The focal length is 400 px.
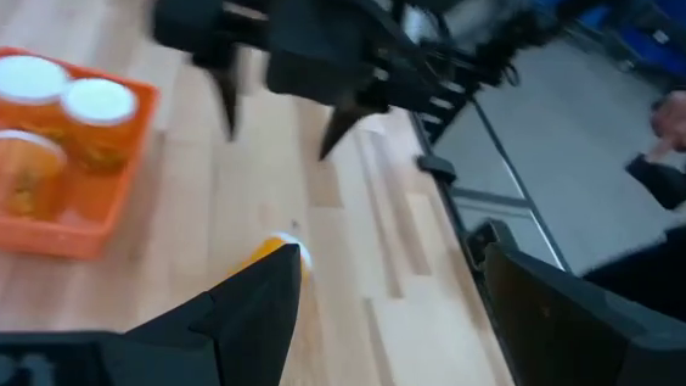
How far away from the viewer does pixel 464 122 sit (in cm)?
251.7

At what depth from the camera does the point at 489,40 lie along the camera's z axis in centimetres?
77.1

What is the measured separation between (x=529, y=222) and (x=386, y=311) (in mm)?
1989

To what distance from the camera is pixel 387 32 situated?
224 millimetres

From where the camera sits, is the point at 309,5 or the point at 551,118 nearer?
the point at 309,5

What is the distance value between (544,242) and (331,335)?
2.016 metres

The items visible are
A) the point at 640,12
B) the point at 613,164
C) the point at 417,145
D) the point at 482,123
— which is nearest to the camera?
the point at 417,145

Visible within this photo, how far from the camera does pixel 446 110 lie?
821mm

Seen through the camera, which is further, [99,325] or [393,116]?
[393,116]

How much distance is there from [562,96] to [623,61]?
1.638 meters

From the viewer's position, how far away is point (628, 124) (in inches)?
154.38

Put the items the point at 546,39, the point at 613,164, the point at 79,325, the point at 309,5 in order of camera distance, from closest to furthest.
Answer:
the point at 309,5, the point at 79,325, the point at 546,39, the point at 613,164

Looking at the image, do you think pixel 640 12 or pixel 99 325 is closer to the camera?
pixel 99 325

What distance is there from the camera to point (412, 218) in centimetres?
45.4

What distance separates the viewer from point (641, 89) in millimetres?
4947

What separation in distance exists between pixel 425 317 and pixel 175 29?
12.21 inches

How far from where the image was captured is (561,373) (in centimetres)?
7.1

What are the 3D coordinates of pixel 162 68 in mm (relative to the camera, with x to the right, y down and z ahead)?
(-200, -138, 445)

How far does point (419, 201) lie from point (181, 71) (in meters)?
0.314

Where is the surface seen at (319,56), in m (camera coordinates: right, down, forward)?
(-0.012, -0.069, 0.199)

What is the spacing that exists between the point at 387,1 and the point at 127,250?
0.836 ft

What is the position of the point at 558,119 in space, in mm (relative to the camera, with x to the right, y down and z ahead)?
(1817, -614, 3209)

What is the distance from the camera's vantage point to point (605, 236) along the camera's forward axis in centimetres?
230.2
